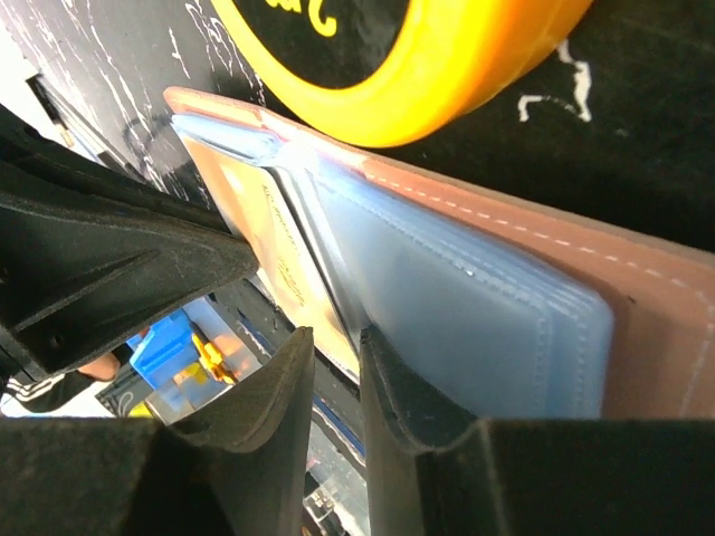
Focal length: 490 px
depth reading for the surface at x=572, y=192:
67 millimetres
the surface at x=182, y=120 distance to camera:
150 millimetres
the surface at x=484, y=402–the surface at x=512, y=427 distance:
73 millimetres
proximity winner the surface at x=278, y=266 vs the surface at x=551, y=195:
the surface at x=551, y=195
